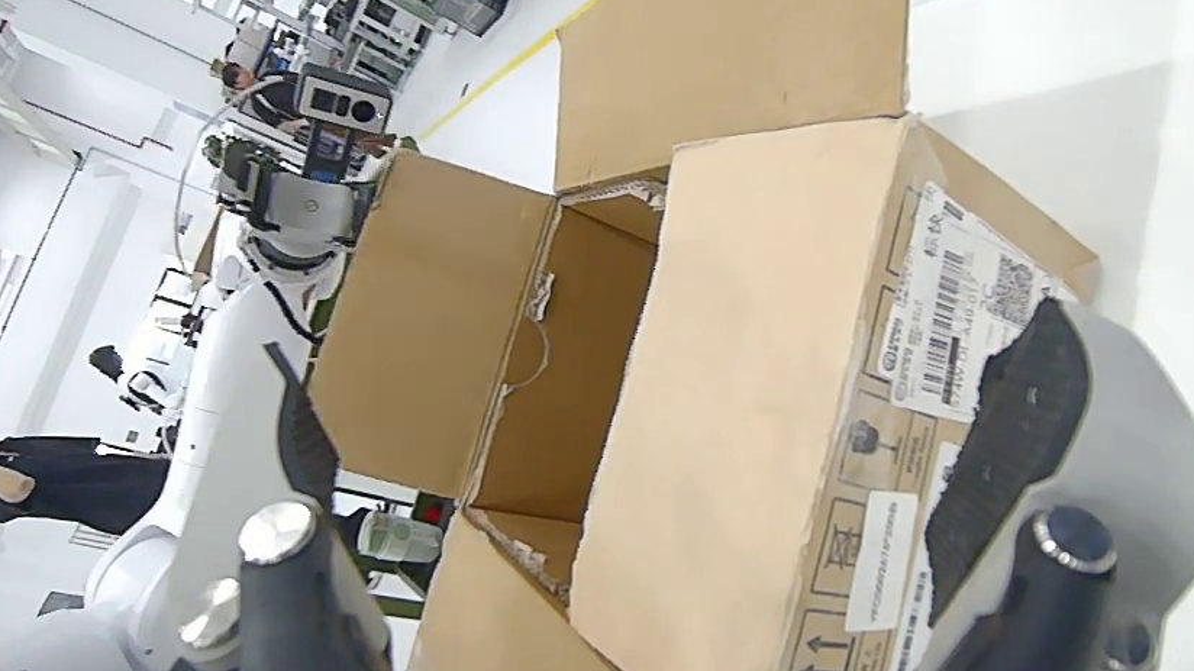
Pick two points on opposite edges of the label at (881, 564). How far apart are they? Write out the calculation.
Physical size: about 5.2 cm
Opposite edges: (871, 631), (894, 491)
Apparent size = sqrt((894 - 871)^2 + (631 - 491)^2) = 142 px
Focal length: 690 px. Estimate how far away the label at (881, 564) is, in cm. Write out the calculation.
Distance from the camera = focal length * physical size / apparent size = 690 * 5.2 / 142 = 25.3 cm
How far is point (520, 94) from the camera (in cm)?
342.6
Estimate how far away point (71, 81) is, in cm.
561.1
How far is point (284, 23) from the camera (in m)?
5.250
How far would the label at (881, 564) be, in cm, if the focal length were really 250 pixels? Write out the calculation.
Distance from the camera = focal length * physical size / apparent size = 250 * 5.2 / 142 = 9.2 cm
